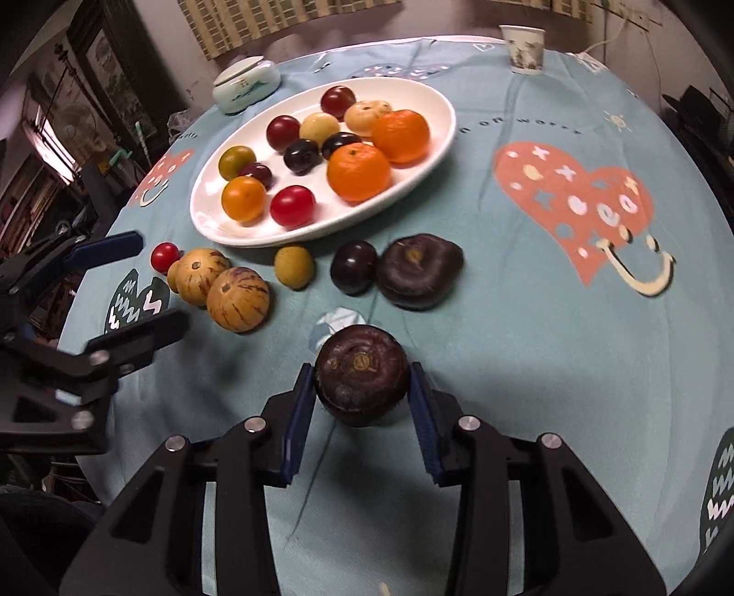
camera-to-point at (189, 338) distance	185 mm
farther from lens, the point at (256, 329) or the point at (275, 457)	the point at (256, 329)
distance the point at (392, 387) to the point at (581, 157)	252 mm
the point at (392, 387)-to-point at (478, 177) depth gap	81 mm
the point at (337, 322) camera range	164 mm
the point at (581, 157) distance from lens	171 mm
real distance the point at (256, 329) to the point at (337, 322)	55 mm
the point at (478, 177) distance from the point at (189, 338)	251 mm
